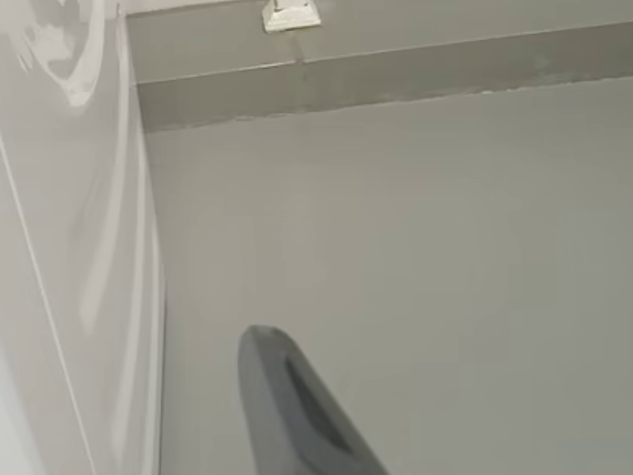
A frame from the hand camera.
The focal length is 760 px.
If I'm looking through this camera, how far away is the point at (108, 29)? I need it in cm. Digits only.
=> 45.0
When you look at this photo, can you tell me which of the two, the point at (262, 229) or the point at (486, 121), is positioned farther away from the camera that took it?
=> point at (486, 121)
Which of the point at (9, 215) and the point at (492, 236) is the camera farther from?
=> point at (492, 236)
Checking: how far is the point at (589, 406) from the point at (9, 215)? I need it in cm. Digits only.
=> 49.4
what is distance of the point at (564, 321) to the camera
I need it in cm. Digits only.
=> 67.5
